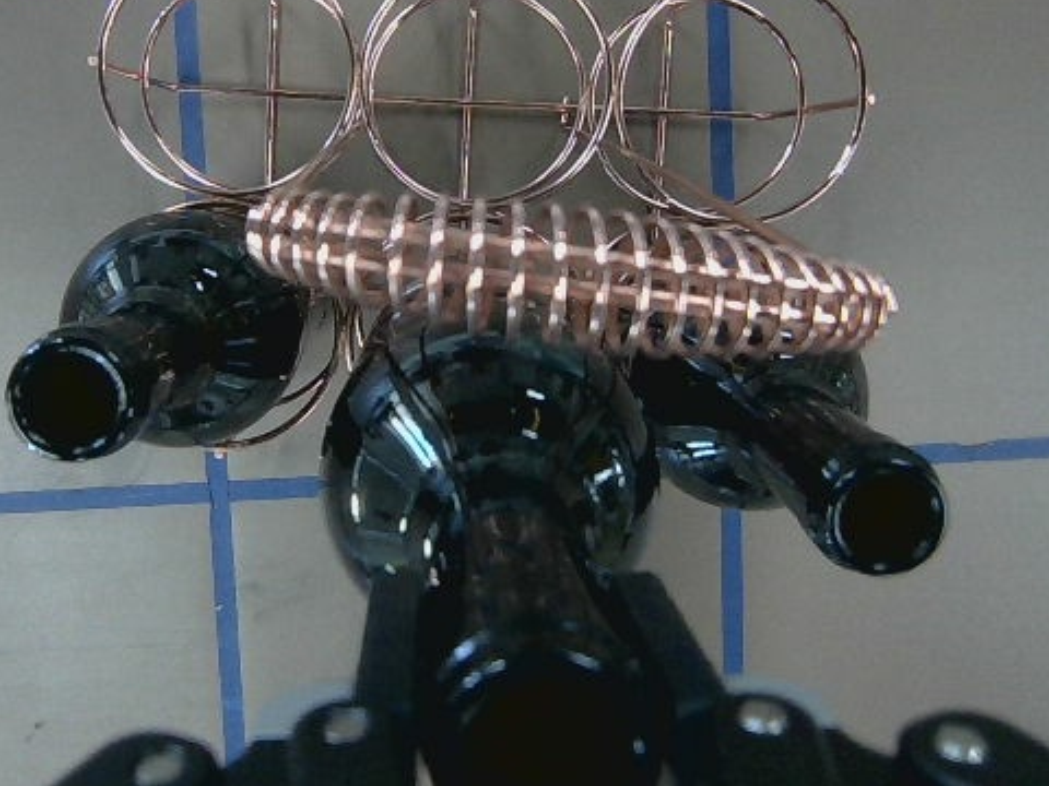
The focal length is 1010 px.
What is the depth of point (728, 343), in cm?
13.9
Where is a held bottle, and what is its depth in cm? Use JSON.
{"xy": [492, 463], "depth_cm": 18.2}
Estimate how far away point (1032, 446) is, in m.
0.472
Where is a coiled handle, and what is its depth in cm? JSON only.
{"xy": [615, 276], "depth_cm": 13.6}
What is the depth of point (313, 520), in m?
0.470
